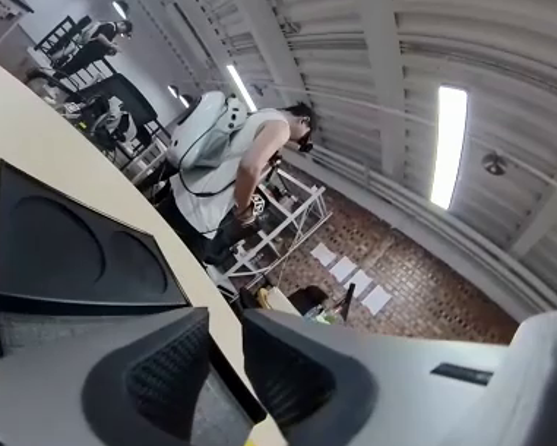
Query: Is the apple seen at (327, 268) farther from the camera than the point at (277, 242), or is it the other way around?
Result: Not in view.
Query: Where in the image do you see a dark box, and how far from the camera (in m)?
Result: (54, 259), 0.09 m
